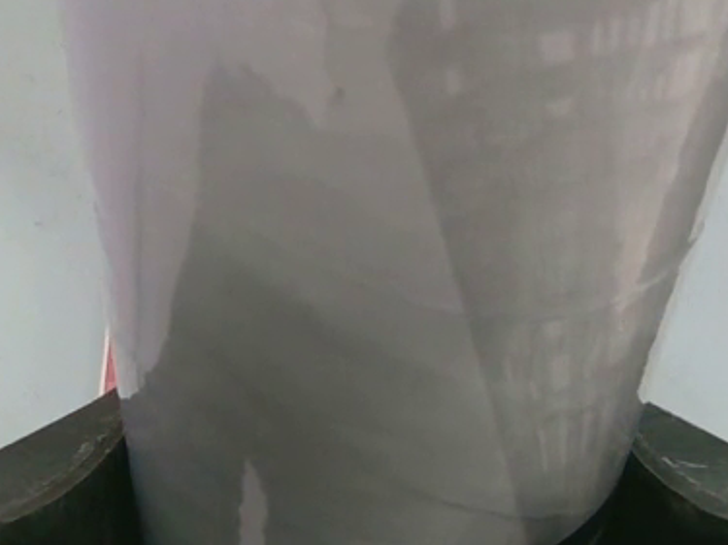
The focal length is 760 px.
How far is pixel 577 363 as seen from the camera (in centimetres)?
7.1

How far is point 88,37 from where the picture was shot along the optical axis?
64mm

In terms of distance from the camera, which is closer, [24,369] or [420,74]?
[420,74]

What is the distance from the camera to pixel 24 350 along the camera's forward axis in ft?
1.551

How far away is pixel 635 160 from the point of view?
2.40 inches

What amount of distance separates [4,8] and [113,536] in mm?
603

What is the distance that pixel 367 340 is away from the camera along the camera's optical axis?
6.4 cm

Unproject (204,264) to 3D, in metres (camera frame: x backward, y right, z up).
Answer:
(-0.066, -0.014, 0.001)

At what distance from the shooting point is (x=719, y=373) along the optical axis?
0.293m

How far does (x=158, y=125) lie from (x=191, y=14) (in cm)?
1.0

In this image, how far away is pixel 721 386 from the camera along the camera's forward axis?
0.957 feet

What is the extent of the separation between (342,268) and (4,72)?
1.931 ft

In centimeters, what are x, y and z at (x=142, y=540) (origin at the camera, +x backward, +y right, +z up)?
(-10.0, -2.9, -3.5)

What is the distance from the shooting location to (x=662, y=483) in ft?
0.261

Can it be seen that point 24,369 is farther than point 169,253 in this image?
Yes

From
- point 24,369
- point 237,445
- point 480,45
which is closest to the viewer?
point 480,45

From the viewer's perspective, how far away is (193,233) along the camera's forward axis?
0.065m

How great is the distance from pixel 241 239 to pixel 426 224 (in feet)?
0.051

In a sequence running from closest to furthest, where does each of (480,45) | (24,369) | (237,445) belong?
(480,45) < (237,445) < (24,369)

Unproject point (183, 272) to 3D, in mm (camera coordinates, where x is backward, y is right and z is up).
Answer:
(-68, -16, 0)
